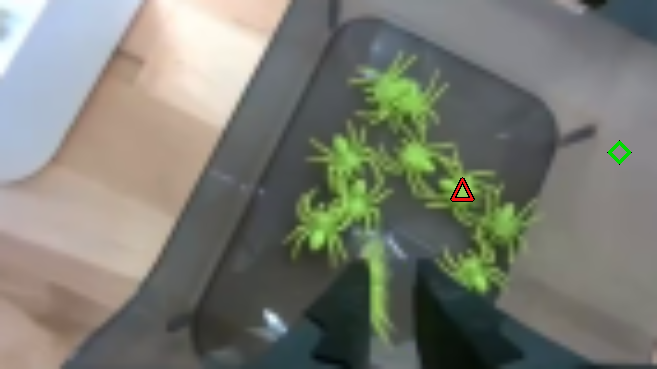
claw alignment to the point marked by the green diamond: Right by 11 centimetres, up by 1 centimetre.
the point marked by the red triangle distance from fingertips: 9 centimetres.
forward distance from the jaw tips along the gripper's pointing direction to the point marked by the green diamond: 10 centimetres.
